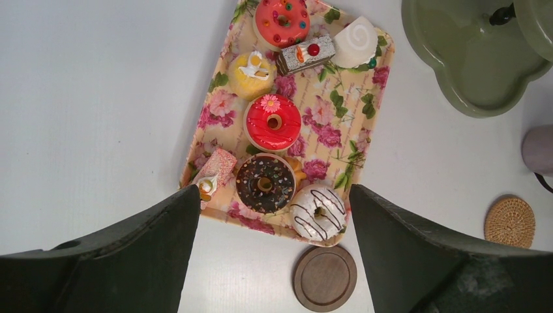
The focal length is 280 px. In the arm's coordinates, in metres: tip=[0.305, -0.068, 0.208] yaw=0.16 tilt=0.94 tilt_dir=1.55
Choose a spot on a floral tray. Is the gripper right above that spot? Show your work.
Floral tray: pixel (356, 98)
Going straight down, the gripper lands at: (240, 178)
Gap right in the picture: about 0.158 m
Gap up in the picture: about 0.103 m
Picture right, in the arm's axes = (cos(yaw), sin(yaw)) = (cos(0.16), sin(0.16)) = (0.987, 0.159)
Picture up, in the arm's axes = (-sin(yaw), cos(yaw)) = (-0.159, 0.987)
Move = gap right * picture right + gap up * picture up = 0.158 * (0.987, 0.159) + 0.103 * (-0.159, 0.987) = (0.140, 0.127) m
Goal = tip + move = (0.305, -0.068) + (0.140, 0.127) = (0.445, 0.059) m
Length of the move = sqrt(0.140^2 + 0.127^2) = 0.189 m
Lined up (within 0.02 m)? 0.189 >= 0.02, so no
